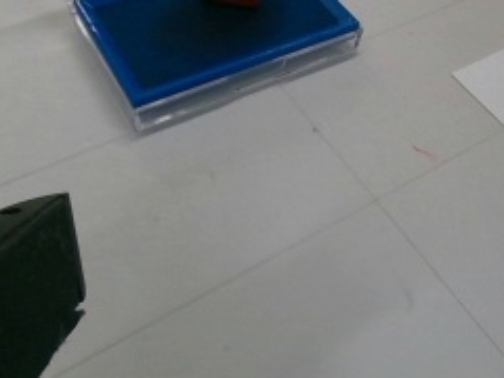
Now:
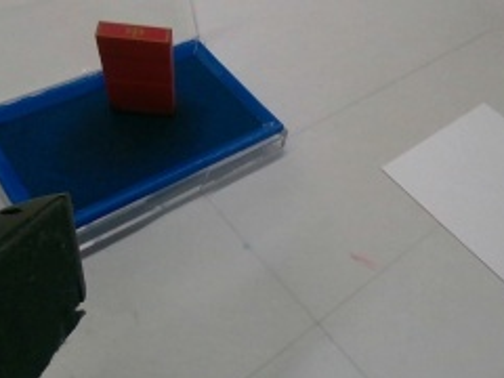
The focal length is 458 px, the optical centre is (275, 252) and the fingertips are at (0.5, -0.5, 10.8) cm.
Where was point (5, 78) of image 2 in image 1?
out of view
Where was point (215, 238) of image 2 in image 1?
[286, 121]
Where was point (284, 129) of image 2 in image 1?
[360, 27]
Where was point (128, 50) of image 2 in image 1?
out of view
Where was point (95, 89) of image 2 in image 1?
out of view
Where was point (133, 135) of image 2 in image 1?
[218, 23]
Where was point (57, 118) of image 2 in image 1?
[153, 4]
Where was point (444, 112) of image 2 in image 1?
out of view
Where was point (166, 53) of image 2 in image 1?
out of view
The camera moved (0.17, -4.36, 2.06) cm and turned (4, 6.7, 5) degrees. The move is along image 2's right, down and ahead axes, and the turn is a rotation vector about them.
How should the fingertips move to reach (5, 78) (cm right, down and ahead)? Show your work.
In image 1: out of view, so can't triangulate
Depth ≈ 25.2 cm
Right of the camera ≈ -15.0 cm
Down from the camera ≈ -9.7 cm
From the fingertips = (right, down, depth) − fingertips = (-15.0, -9.7, 25.2) − (0.5, -0.5, 10.8) = (-15.5, -9.2, 14.4) cm
Between the fingers? no
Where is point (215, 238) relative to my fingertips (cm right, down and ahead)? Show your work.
In image 1: (286, 121)
Lens distortion: small
Without the rotation = (286, 121) rotated by (-4, -6.7, -5) degrees = (223, 156)
Parallax in y = 156 − 238 = -82 px
Pixels from centre = 156 − 252 = -96 px
Depth = (focal length × move down − pixels from centre × move ahead) / parallax = (458 × (-4.36) − (-96) × 2.06) / (-82) = (-1996.88 − (-197.76)) / (-82) = -1799.12 / (-82) = 21.9 cm
Right of the camera = (x − centre x) × depth / focal length = (215 − 275) × 21.9 / 458 = -2.9 cm
Down from the camera = (y − centre y) × depth / focal length = (238 − 252) × 21.9 / 458 = -0.7 cm
From the fingertips = (right, down, depth) − fingertips = (-2.9, -0.7, 21.9) − (0.5, -0.5, 10.8) = (-3.4, -0.2, 11.1) cm
Between the fingers? no
